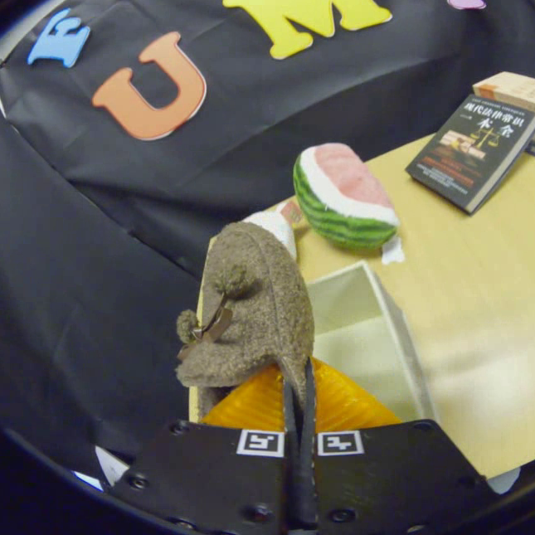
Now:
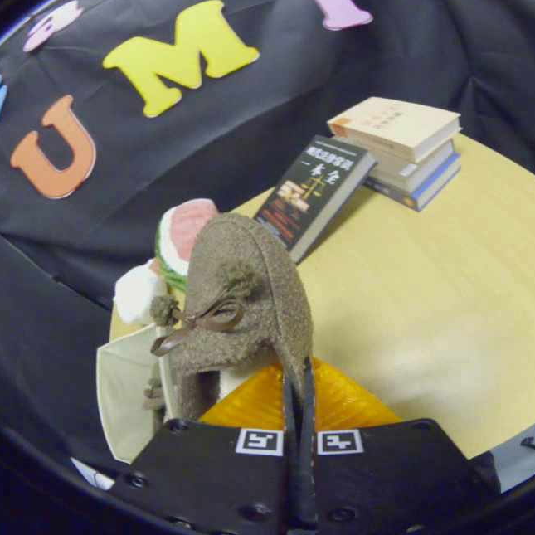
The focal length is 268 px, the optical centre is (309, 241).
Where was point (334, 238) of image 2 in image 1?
[503, 193]
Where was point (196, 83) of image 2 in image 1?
[329, 31]
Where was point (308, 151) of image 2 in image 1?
[466, 107]
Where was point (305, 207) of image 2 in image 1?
[481, 155]
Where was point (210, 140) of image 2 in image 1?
[346, 88]
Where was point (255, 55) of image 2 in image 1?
[388, 16]
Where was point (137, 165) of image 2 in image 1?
[257, 106]
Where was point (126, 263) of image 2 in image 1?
[222, 220]
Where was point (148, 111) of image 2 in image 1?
[275, 52]
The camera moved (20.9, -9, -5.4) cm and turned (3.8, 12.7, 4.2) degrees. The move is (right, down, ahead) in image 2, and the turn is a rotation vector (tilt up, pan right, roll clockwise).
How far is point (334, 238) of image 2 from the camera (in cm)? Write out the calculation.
Match in image 1: (503, 193)
Lens distortion: too large to triangulate
Depth ≈ 52.5 cm
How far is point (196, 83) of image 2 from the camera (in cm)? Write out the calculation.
Match in image 1: (329, 31)
Lens distortion: too large to triangulate
Depth ≈ 53.8 cm
